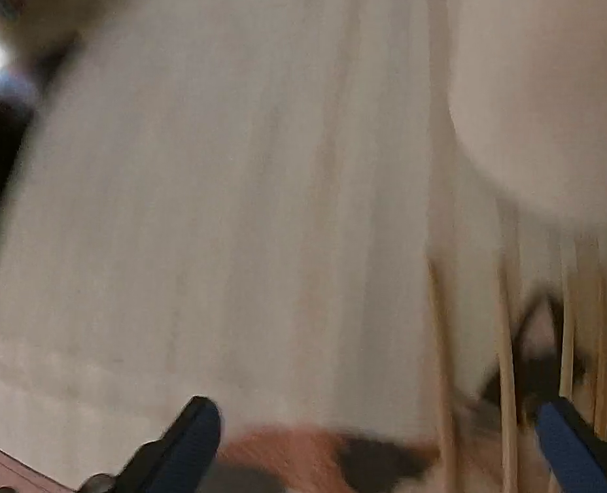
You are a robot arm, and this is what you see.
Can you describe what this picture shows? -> A blurry close-up shows a pale cloth-like surface with dark gripper fingers at the bottom, several thin wooden sticks at the lower right, a smooth pale rounded object at the upper right, and a dark and reddish-brown pattern along the bottom.
What depth does the camera see the point at (604, 37) at? -> 81 mm
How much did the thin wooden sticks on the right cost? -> The photo can't show what the sticks cost, so I can't tell.
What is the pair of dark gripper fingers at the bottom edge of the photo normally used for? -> Gripping and picking up objects
Point (450, 259) or the point at (244, 207): which one is nearer the camera? -> point (450, 259)
